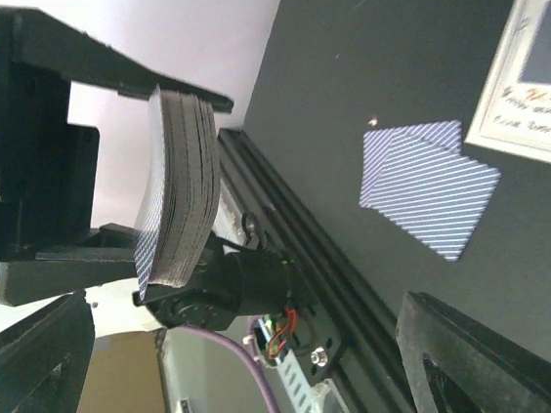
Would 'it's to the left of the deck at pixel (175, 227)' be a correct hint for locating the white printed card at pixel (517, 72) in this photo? No.
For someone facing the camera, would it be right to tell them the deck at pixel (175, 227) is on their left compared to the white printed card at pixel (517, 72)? No.
